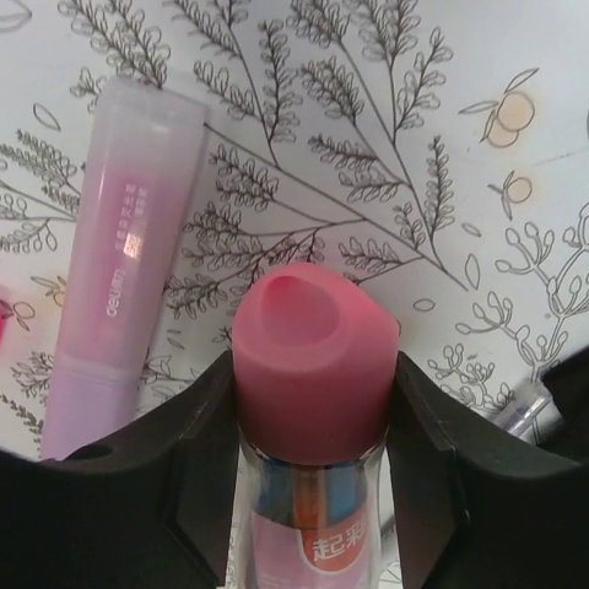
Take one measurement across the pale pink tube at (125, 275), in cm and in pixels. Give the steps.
True span ≈ 2.3 cm
Edge pixels: (70, 266), (164, 282)
Apparent span = √((164 − 70)² + (282 − 266)²) = 95 px
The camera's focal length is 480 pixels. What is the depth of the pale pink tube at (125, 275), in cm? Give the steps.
Depth = focal length × true span / apparent span = 480 × 2.3 / 95 = 11.6 cm
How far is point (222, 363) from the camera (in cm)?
12.7
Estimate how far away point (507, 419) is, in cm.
16.6
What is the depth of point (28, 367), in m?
0.151
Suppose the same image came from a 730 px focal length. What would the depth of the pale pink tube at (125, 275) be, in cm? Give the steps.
Depth = focal length × true span / apparent span = 730 × 2.3 / 95 = 17.7 cm
